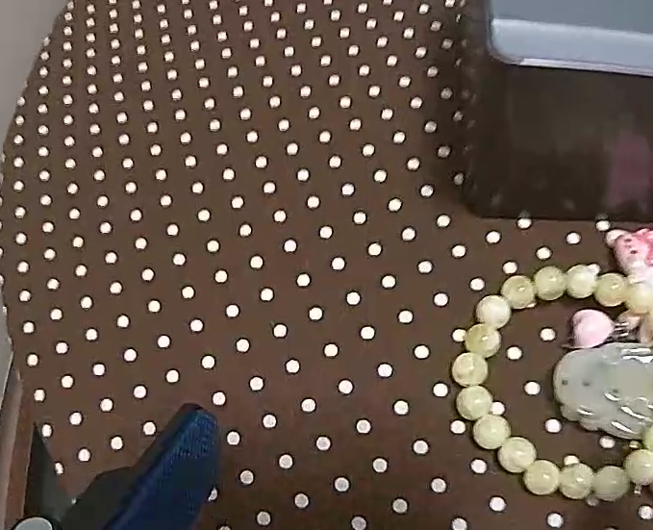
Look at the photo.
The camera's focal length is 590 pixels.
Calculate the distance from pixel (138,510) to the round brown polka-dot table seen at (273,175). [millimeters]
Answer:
Around 136 mm.
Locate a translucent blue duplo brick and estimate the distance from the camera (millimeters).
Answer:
No translucent blue duplo brick visible.
